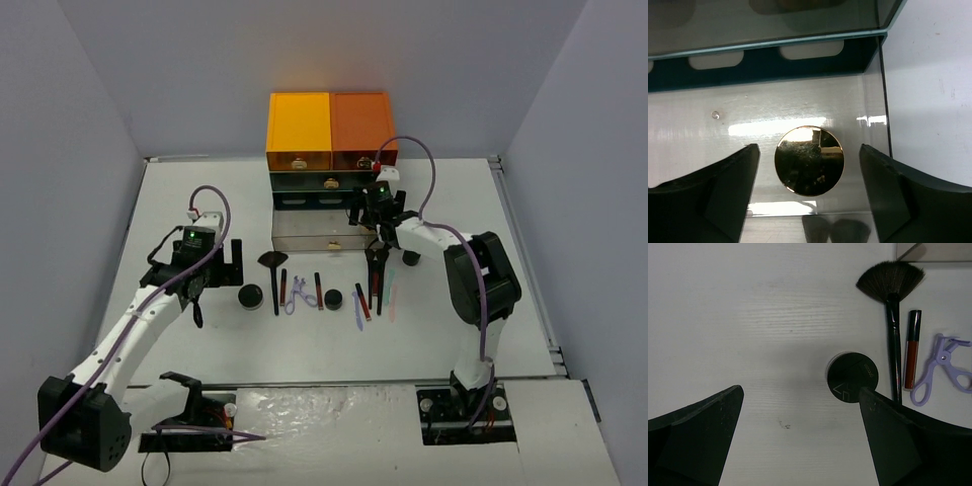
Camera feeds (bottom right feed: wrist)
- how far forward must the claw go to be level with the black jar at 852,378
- Around 0.058 m to go.
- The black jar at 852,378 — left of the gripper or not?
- no
